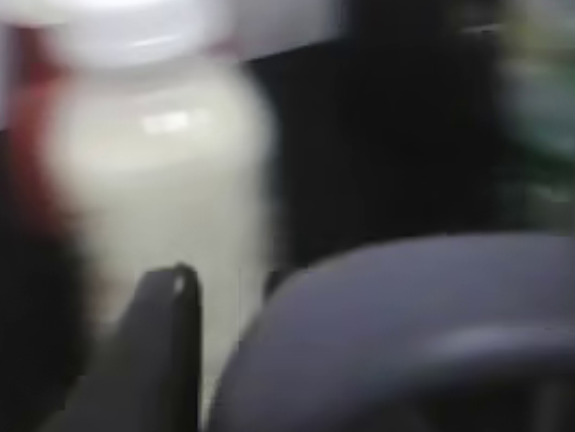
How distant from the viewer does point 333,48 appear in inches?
20.24

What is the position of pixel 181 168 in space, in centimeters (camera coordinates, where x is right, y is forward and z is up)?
(-2.5, 25.2, 1.1)

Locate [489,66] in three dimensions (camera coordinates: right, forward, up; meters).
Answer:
(0.072, 0.387, 0.054)

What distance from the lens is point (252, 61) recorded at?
1.666ft

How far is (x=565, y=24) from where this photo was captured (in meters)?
0.272

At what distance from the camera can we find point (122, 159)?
25.1 cm

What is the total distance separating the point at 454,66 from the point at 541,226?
102mm

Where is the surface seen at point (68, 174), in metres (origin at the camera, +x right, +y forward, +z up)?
(-0.054, 0.260, 0.010)

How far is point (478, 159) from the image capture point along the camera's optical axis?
41.2 centimetres

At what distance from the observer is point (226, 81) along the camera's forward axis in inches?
10.39

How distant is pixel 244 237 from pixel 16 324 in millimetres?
120

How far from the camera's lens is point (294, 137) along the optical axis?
1.450ft

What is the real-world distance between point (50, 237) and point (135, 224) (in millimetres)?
146

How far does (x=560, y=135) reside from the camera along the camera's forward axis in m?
0.285

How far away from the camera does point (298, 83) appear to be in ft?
1.585

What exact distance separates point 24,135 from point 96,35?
0.429 ft
